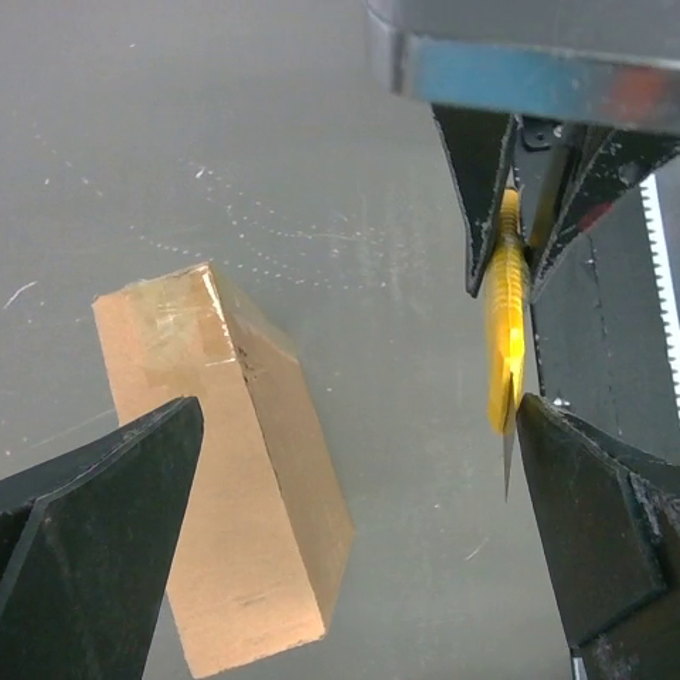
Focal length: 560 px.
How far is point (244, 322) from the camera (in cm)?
31.0
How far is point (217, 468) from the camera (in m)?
0.252
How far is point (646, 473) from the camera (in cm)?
9.1
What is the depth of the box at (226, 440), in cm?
25.5
